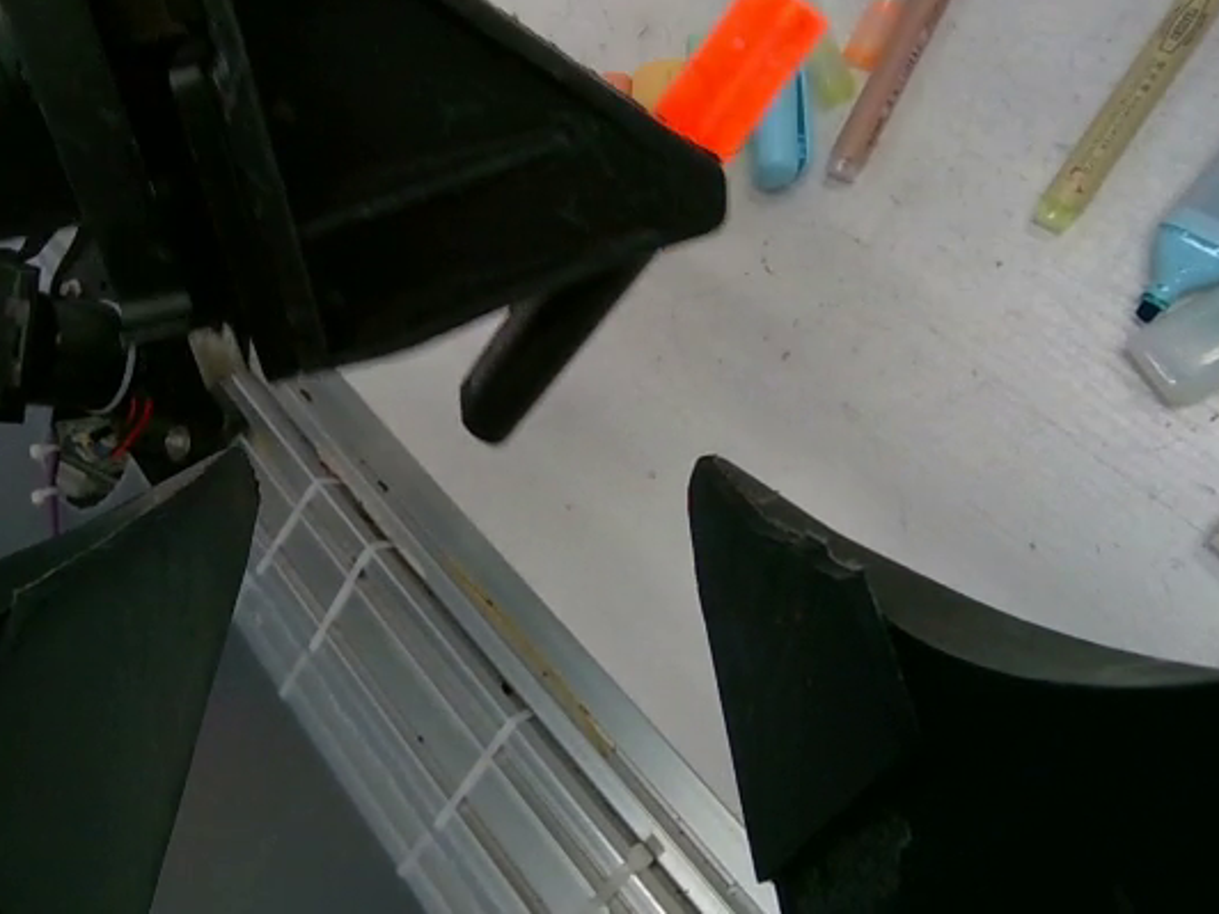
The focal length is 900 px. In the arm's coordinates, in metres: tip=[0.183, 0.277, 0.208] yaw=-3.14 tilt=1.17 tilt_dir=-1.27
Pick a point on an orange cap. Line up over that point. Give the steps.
Orange cap: pixel (768, 30)
Where the gripper would land: (807, 514)
Gap right in the picture ≈ 0.047 m, ignoring height (the point only appears left of the landing spot because of the viewpoint)
Gap up in the picture ≈ 0.077 m
Picture right, in the arm's axes = (cos(yaw), sin(yaw)) = (cos(-3.14), sin(-3.14)) = (-1.000, -0.002)
Picture up, in the arm's axes = (-sin(yaw), cos(yaw)) = (0.002, -1.000)
Move = gap right * picture right + gap up * picture up = 0.047 * (-1.000, -0.002) + 0.077 * (0.002, -1.000) = (-0.047, -0.077) m
New position = tip + move = (0.183, 0.277) + (-0.047, -0.077) = (0.136, 0.200) m
Distance to move = sqrt((-0.047)^2 + (-0.077)^2) = 0.090 m
Lined up before moving (within 0.02 m)? 0.090 >= 0.02, so no
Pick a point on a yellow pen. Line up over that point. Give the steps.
Yellow pen: pixel (1068, 186)
Where the gripper would land: (807, 514)
Gap right in the picture ≈ 0.086 m
Gap up in the picture ≈ 0.094 m
Picture right, in the arm's axes = (cos(yaw), sin(yaw)) = (cos(-3.14), sin(-3.14)) = (-1.000, -0.002)
Picture up, in the arm's axes = (-sin(yaw), cos(yaw)) = (0.002, -1.000)
Move = gap right * picture right + gap up * picture up = 0.086 * (-1.000, -0.002) + 0.094 * (0.002, -1.000) = (-0.086, -0.094) m
New position = tip + move = (0.183, 0.277) + (-0.086, -0.094) = (0.097, 0.183) m
Distance to move = sqrt((-0.086)^2 + (-0.094)^2) = 0.127 m
Lined up before moving (within 0.02 m)? 0.127 >= 0.02, so no
